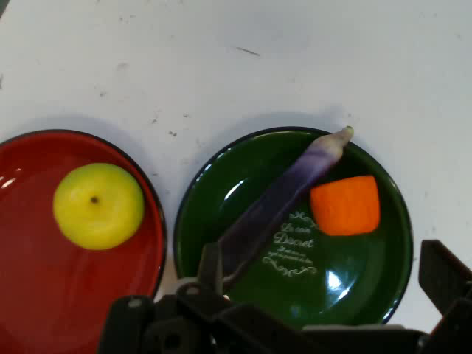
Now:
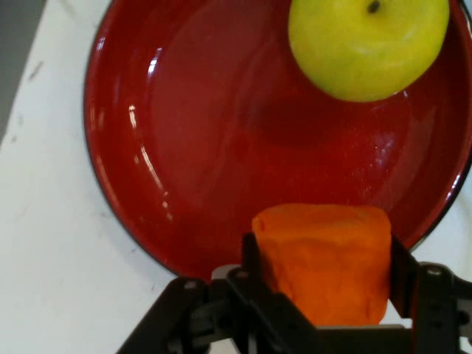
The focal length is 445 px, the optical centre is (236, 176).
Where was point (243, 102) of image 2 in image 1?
[33, 248]
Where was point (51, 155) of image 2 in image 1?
out of view
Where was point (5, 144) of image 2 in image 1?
out of view
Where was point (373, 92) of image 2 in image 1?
[96, 247]
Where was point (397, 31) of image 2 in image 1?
[104, 213]
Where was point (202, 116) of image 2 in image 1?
[4, 257]
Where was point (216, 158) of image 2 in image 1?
[11, 286]
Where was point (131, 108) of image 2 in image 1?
out of view
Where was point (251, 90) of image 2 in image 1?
[39, 240]
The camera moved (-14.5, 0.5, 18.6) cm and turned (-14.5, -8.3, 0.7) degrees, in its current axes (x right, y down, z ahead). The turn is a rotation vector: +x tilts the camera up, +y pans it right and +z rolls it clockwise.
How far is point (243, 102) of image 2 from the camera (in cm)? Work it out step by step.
In image 1: (33, 248)
Lens distortion: small
Without the rotation = (33, 248) rotated by (14.5, 8.3, -0.7) degrees = (108, 136)
Shift in x = 108 - 243 = -135 px
Pixels from centre = 108 - 236 = -128 px
Depth = (focal length * move right - pixels from centre * move ahead) / shift = (445 * (-14.5) - (-128) * 18.6) / (-135) = (-6452.5 - (-2380.8)) / (-135) = -4071.7 / (-135) = 30.2 cm
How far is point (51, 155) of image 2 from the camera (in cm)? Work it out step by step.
In image 1: out of view, so can't triangulate
Estimated depth ~ 34.7 cm
